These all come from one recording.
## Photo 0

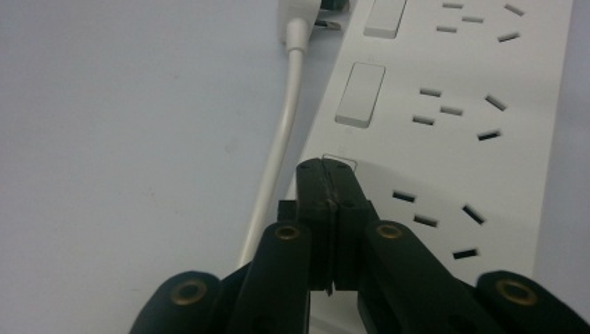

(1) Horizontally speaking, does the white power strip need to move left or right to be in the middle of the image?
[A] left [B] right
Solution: A
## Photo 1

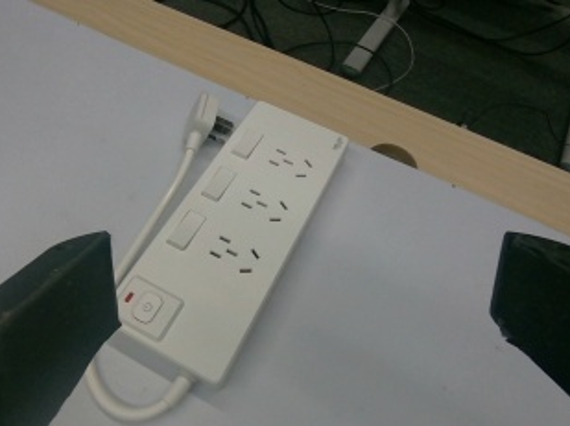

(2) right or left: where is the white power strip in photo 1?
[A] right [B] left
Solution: B
